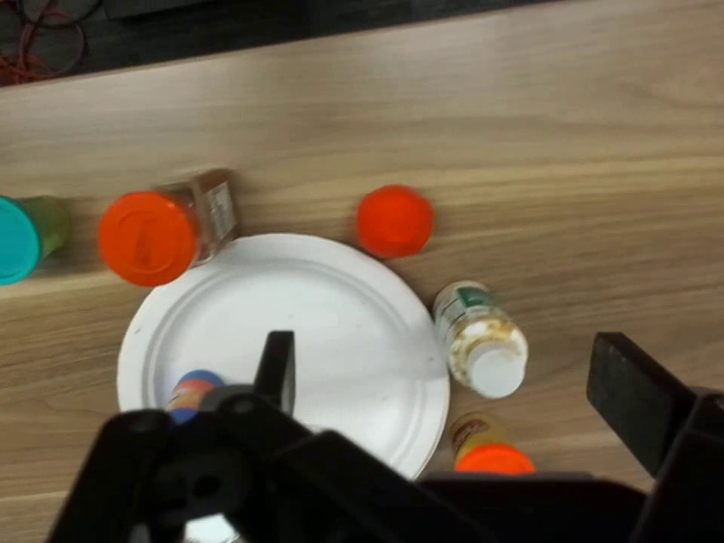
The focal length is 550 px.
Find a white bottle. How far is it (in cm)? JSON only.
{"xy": [480, 334], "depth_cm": 29.1}
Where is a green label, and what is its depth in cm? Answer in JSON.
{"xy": [473, 296], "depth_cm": 33.1}
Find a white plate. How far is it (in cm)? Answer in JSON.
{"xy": [289, 281], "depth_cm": 36.1}
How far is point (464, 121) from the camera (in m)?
0.335
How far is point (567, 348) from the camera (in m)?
0.375
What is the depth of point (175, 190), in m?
0.271
